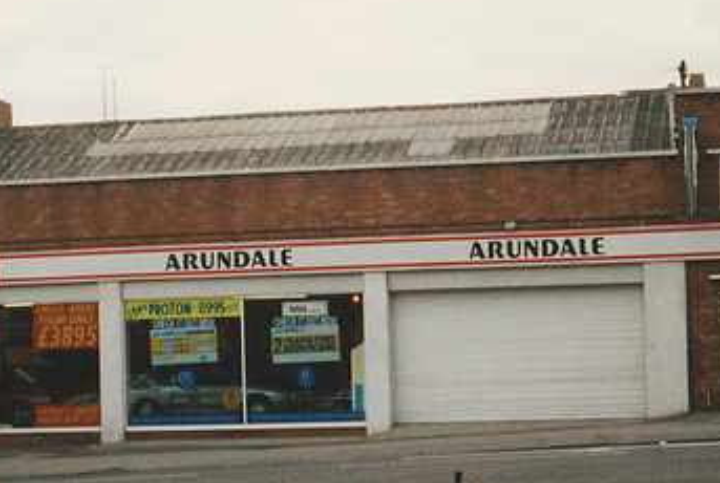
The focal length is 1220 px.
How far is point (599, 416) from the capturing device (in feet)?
84.7

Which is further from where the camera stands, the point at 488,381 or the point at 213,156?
the point at 213,156

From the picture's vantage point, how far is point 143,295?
2781cm

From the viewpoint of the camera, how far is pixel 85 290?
28116mm

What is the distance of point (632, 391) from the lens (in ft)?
84.0

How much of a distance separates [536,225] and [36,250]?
11409 mm

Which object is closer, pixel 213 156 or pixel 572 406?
pixel 572 406

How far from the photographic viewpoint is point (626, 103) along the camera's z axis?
99.5 ft

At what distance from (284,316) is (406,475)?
29.6 ft

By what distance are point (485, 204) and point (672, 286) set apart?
4357mm

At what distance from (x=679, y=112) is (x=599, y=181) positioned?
224 cm

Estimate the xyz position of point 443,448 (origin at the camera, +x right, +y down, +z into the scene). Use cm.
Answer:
(156, 383, 2249)

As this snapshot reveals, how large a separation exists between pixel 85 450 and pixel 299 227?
6665 millimetres

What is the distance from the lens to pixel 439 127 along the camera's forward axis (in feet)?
101

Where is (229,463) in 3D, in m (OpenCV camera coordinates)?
(-2.40, 4.10, 22.73)

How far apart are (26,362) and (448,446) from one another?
35.6 feet

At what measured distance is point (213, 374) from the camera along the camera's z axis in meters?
27.3

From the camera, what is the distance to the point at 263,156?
1203 inches

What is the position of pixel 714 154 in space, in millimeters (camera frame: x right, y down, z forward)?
(7486, -1843, 25286)

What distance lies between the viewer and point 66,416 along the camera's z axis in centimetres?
2811
